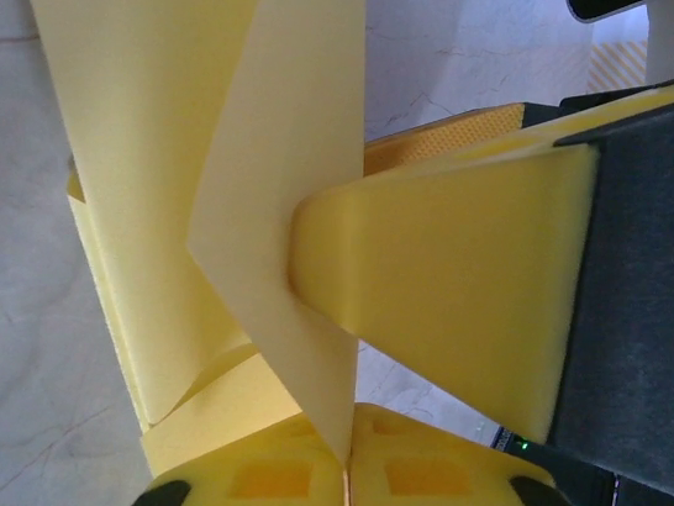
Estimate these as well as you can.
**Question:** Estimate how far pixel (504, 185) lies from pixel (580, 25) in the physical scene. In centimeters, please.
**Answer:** 43.4 centimetres

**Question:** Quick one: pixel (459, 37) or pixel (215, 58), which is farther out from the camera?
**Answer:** pixel (459, 37)

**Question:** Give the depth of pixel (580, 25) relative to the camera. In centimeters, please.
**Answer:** 39.8 centimetres

